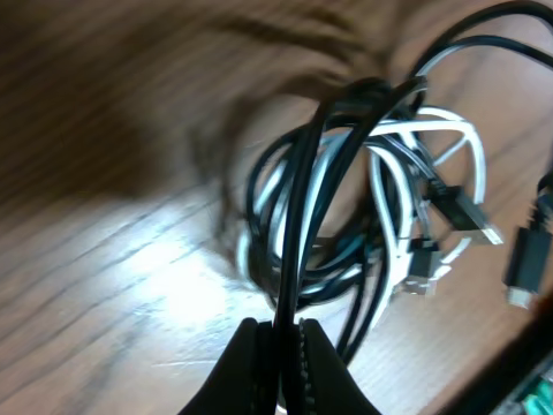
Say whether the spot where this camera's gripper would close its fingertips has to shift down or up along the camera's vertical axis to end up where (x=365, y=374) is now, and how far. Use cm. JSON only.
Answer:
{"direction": "down", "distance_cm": 5.8}

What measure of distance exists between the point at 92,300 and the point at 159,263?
0.026 m

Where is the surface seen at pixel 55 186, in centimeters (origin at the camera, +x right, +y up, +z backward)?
(-7.0, 0.7, -11.9)

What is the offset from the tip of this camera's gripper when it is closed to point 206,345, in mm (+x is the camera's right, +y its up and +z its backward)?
(-30, -24, -63)

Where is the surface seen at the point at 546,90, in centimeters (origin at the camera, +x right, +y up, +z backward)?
(14.5, 6.3, -19.7)

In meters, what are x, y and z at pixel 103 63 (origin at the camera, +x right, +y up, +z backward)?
(-0.053, 0.044, -0.114)

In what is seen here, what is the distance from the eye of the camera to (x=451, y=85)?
0.558 feet

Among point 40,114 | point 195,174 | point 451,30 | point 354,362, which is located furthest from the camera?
point 354,362

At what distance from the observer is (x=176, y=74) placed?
4.85 inches

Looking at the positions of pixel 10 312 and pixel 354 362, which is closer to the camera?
pixel 10 312

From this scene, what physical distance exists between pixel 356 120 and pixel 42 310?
12.3 centimetres

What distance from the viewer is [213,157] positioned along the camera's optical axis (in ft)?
0.447

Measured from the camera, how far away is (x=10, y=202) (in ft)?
0.378

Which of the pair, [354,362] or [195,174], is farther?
[354,362]

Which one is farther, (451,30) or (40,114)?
(451,30)

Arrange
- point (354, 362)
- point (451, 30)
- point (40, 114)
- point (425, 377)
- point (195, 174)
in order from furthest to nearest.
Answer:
1. point (425, 377)
2. point (354, 362)
3. point (451, 30)
4. point (195, 174)
5. point (40, 114)

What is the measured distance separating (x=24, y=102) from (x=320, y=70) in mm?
99

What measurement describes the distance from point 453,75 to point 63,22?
15.5 cm

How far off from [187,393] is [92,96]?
4.91 inches

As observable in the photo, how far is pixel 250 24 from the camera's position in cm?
12.8

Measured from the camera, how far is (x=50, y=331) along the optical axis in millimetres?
131

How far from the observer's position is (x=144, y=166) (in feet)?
0.419

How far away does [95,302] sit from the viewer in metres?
0.134

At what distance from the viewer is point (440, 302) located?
213 millimetres

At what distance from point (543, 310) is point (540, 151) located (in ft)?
0.408

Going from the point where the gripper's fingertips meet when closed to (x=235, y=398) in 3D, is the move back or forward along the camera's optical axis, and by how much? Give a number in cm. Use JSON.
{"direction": "back", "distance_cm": 3.6}

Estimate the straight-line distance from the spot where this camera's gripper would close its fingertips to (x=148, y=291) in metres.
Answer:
0.067
